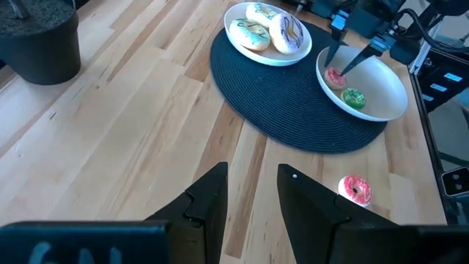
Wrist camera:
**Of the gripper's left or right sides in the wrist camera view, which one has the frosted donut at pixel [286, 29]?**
right

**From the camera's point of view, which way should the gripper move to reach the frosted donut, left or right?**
right

